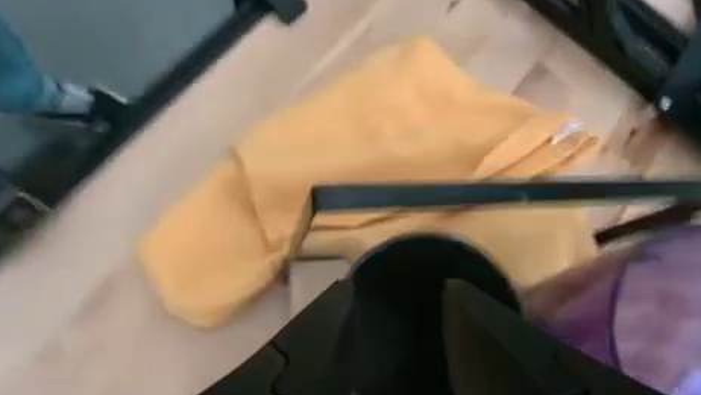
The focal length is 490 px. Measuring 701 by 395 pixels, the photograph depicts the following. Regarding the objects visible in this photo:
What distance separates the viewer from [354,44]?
41.5cm

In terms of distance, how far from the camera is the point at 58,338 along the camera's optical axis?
1.030 ft

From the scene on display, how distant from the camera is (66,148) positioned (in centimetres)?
32.4

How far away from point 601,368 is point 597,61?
1.513ft

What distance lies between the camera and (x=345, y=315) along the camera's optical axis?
0.086m

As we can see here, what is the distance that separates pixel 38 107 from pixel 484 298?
4.146 ft

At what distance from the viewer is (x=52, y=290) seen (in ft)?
1.055

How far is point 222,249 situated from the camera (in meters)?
0.319

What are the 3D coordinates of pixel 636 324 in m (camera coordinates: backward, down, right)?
(-0.167, 0.044, 0.100)

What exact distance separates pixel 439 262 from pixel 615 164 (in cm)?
30.8

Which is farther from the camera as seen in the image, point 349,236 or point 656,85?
point 656,85

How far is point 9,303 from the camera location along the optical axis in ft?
1.034

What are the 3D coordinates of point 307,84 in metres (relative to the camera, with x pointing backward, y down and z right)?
(-0.396, -0.089, -0.034)

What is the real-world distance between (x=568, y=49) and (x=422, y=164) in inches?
8.37

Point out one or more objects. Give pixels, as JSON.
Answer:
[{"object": "black cup", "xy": [405, 379]}]

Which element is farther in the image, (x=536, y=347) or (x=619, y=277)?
(x=619, y=277)

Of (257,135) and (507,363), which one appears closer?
(507,363)

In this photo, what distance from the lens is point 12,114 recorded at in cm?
116.6
